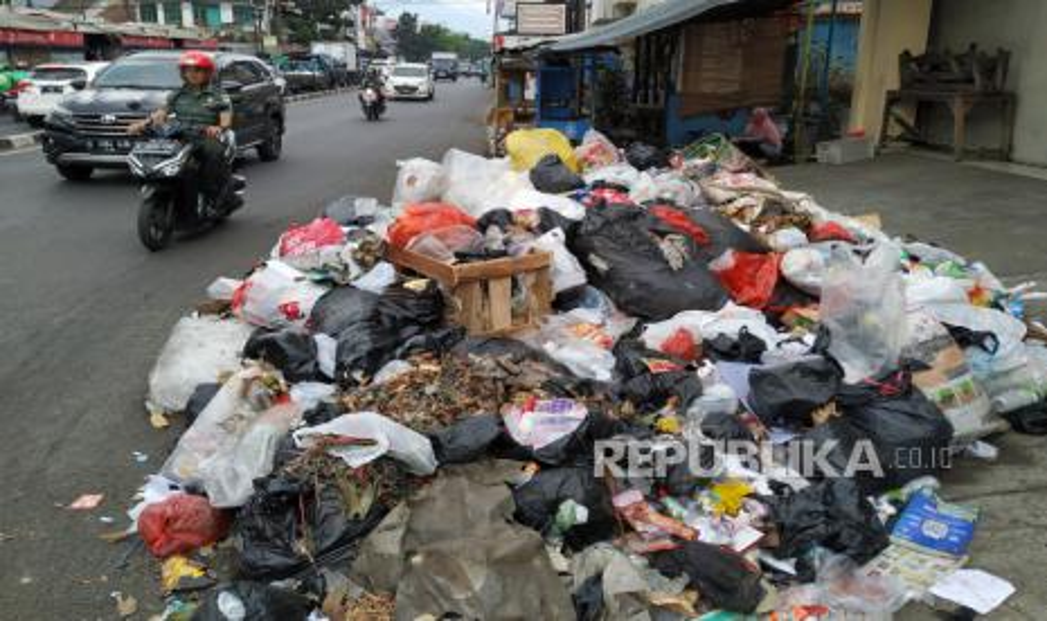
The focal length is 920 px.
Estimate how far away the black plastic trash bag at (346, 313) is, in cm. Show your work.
Edge pixels: (311, 330), (371, 291)
Physical size: about 36.9 cm
Size in the image = sqrt((371 - 311)^2 + (330 - 291)^2) = 72 px
Depth = focal length * physical size / size in the image = 920 * 36.9 / 72 = 471.5 cm
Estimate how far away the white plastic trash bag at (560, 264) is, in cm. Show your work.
Edge pixels: (548, 231), (572, 289)
Physical size: about 34.8 cm
Size in the image = sqrt((572 - 548)^2 + (289 - 231)^2) = 63 px
Depth = focal length * physical size / size in the image = 920 * 34.8 / 63 = 508.2 cm
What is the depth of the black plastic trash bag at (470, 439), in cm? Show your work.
Edge pixels: (434, 452), (503, 427)
Physical size: about 26.8 cm
Size in the image = sqrt((503 - 434)^2 + (452 - 427)^2) = 73 px
Depth = focal length * physical size / size in the image = 920 * 26.8 / 73 = 337.8 cm
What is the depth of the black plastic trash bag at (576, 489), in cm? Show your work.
Edge pixels: (513, 512), (615, 512)
Physical size: about 35.1 cm
Size in the image = 615 - 513 = 102 px
Depth = focal length * physical size / size in the image = 920 * 35.1 / 102 = 316.6 cm
